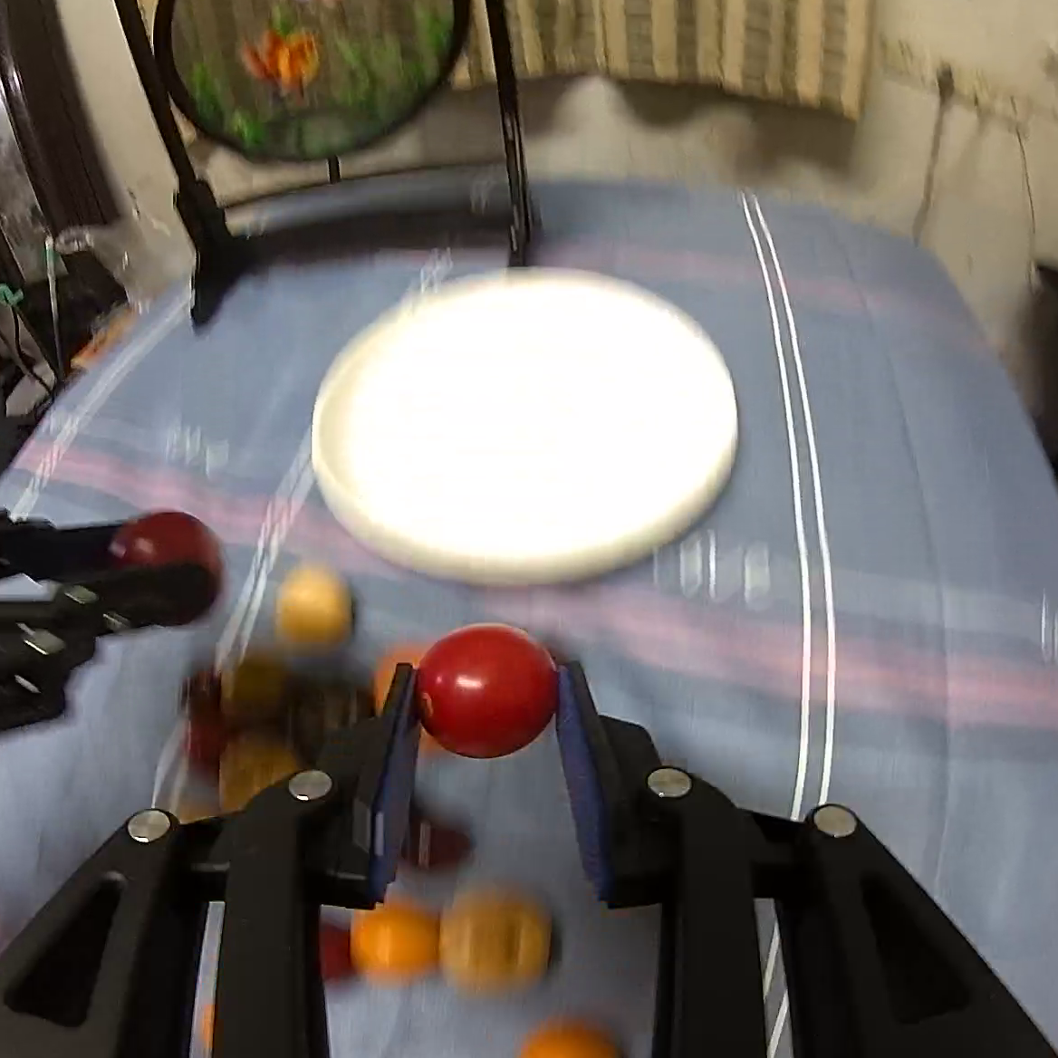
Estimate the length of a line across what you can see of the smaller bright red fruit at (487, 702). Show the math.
Physical size: about 3.0 cm
Edge pixels: (483, 624), (490, 758)
Size in pixels = sqrt((490 - 483)^2 + (758 - 624)^2) = 134 px
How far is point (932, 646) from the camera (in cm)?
21.7
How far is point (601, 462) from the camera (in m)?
0.315
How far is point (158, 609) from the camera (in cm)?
13.9
